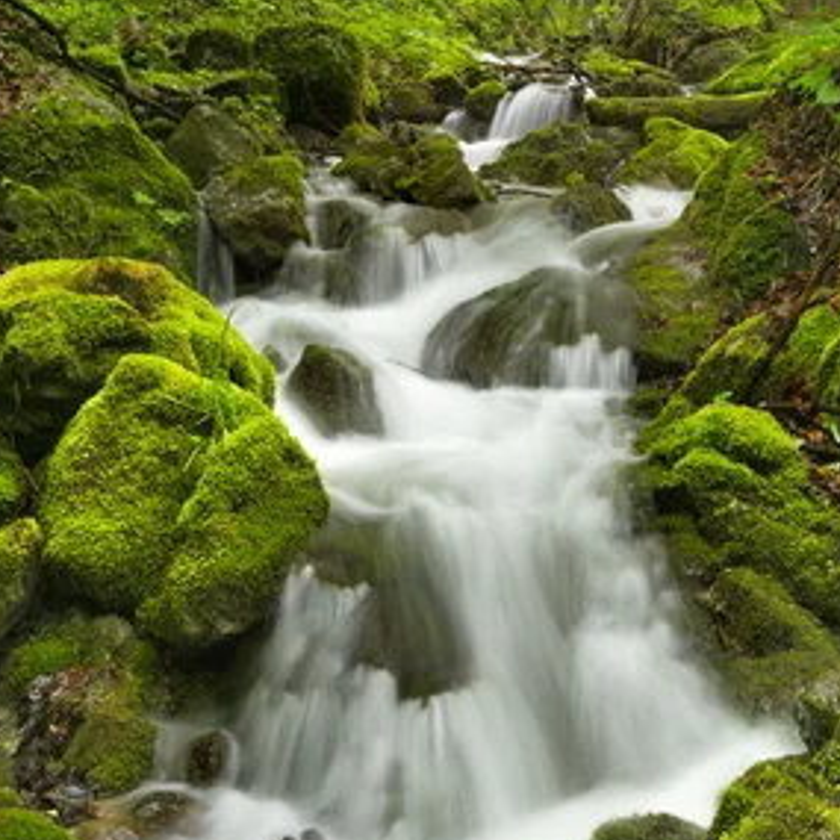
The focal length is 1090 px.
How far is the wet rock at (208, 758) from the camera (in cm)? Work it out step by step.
Endpoints: (210, 730), (210, 786)
Physical size ≈ 22.9 cm
Size in pixels = 786 - 730 = 56 px
Depth = focal length · physical size / size in pixels = 1090 · 22.9 / 56 = 445.7 cm
